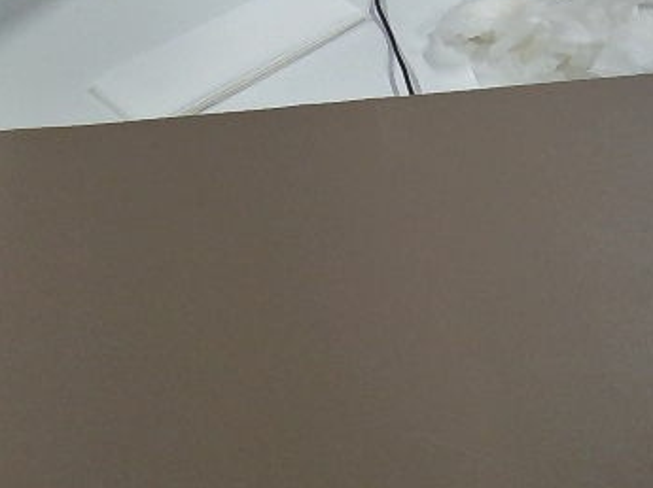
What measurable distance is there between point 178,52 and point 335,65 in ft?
0.395

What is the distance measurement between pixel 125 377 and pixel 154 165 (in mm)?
127

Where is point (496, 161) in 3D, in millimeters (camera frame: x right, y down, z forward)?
(90, -43, 461)

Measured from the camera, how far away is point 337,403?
0.371 m

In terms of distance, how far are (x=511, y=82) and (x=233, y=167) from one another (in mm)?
274

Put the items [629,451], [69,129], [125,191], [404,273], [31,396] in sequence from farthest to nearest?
[69,129] > [125,191] > [404,273] > [31,396] > [629,451]

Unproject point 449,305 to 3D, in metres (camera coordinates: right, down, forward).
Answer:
(0.057, 0.028, 0.403)

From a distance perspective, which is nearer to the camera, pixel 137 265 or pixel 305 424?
pixel 305 424

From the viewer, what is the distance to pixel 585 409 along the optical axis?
0.366 m

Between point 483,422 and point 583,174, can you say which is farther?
point 583,174

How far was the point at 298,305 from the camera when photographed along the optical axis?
0.405 metres

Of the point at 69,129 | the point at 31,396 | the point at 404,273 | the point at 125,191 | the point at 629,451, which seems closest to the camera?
the point at 629,451

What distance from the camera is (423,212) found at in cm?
44.0

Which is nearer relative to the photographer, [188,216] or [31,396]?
[31,396]

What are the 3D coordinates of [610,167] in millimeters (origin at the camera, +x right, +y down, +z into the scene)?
(150, -41, 457)

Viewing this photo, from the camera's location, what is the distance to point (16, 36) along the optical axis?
2.309 feet

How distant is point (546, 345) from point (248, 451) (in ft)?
0.455

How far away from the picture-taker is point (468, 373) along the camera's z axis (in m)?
0.379

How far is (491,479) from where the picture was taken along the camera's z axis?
34.7 cm

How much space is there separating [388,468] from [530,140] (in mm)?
207

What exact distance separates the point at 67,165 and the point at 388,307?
186 mm

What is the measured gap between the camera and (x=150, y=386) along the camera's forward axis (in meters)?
0.379

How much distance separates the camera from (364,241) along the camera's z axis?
429mm
